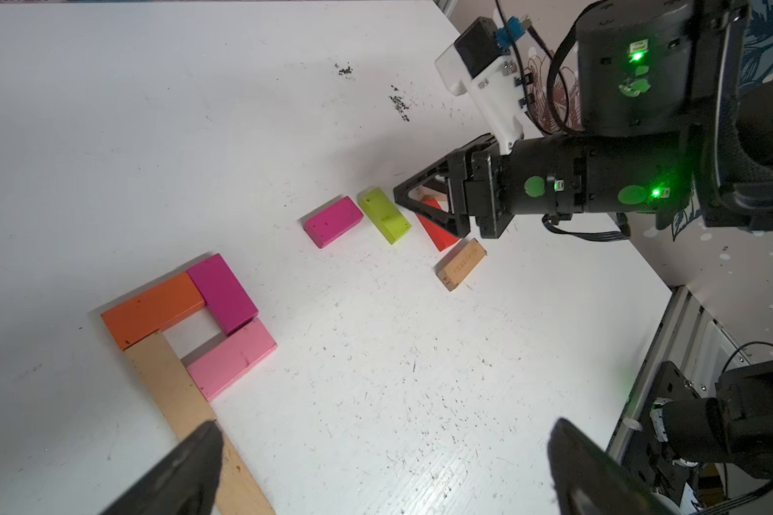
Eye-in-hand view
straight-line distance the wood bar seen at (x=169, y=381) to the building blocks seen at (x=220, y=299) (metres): 0.063
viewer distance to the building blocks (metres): 0.271
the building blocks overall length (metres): 0.062
